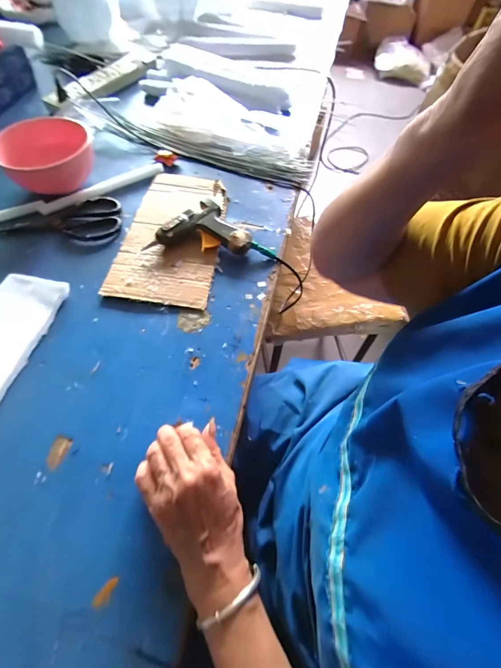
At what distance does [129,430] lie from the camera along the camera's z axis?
14.00 inches

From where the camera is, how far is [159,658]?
27.2 cm

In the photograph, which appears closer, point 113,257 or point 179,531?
point 179,531

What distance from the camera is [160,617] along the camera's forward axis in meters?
0.285

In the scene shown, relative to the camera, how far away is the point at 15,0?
92.2 centimetres

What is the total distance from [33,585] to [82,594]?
0.144ft

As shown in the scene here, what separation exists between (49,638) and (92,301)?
1.101 ft

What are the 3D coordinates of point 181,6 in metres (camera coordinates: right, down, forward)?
(-0.198, -0.939, 0.859)

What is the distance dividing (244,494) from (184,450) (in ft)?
0.471

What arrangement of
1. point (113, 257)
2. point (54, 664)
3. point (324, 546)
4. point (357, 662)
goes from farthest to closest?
point (113, 257), point (54, 664), point (324, 546), point (357, 662)

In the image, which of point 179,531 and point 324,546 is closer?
point 324,546

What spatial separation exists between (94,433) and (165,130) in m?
0.575

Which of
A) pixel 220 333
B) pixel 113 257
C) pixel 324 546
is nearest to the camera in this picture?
pixel 324 546

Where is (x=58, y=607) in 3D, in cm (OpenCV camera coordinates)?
(-16.3, 23.0, 28.5)

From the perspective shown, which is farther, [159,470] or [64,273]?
[64,273]

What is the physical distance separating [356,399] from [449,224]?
6.31 inches

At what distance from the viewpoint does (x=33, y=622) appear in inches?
11.02

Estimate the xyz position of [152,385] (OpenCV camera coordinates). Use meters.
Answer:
(-0.116, 0.060, 0.382)

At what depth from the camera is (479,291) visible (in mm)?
233

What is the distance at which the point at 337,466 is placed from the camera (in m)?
0.262

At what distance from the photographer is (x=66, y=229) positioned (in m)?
0.488

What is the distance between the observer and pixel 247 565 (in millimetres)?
288

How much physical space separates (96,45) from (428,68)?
1871 millimetres
